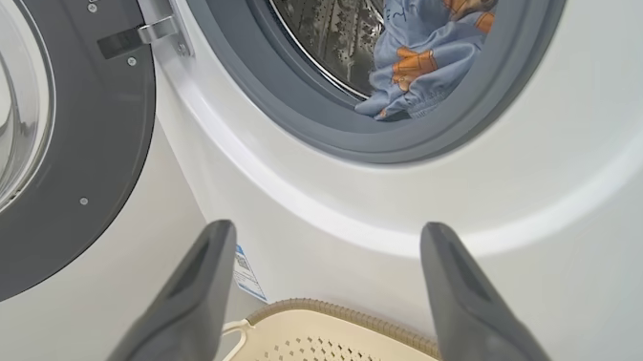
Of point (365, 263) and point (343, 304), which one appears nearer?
point (365, 263)

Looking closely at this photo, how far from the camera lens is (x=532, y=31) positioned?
0.831 ft

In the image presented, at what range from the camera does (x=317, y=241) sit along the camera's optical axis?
48.1 cm

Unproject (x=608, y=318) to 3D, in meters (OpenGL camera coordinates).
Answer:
(0.180, -0.087, -0.294)

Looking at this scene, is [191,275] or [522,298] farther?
[522,298]

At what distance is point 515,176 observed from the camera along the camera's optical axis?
30.9cm

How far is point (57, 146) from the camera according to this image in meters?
0.449

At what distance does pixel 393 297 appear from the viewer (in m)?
0.443

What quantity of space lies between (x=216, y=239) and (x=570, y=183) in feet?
0.812

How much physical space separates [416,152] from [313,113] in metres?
0.121

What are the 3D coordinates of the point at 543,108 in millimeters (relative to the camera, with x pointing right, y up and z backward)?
(127, 42, -275)

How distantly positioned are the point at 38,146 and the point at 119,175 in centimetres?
8.0

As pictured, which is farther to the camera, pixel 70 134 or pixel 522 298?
pixel 70 134

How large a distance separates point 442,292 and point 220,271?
0.142ft

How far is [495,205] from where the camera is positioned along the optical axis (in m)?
0.331

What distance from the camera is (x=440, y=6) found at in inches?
15.12

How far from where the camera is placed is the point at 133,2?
0.446m

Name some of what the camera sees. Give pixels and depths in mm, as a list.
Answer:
- clothes (415, 55): 374 mm
